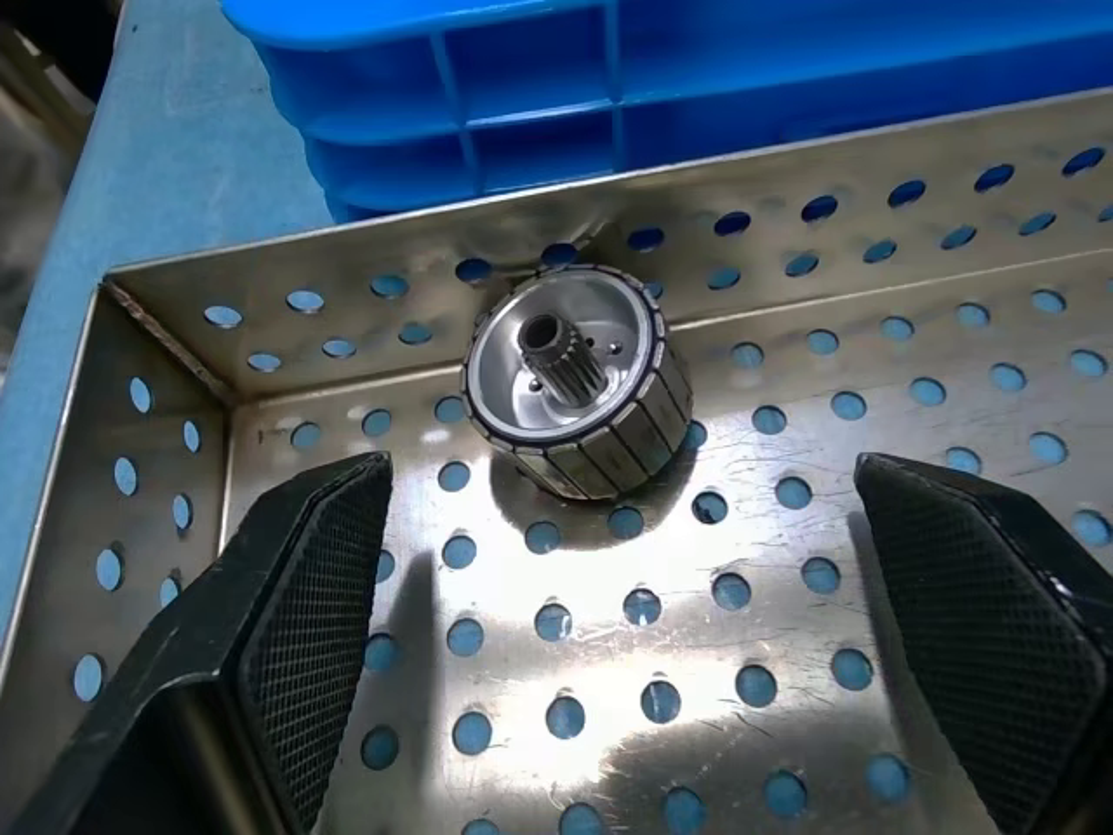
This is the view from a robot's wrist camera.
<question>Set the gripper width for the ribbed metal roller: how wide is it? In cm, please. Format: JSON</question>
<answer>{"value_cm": 3.1}</answer>
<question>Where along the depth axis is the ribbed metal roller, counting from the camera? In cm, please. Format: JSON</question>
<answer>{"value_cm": 9.9}</answer>
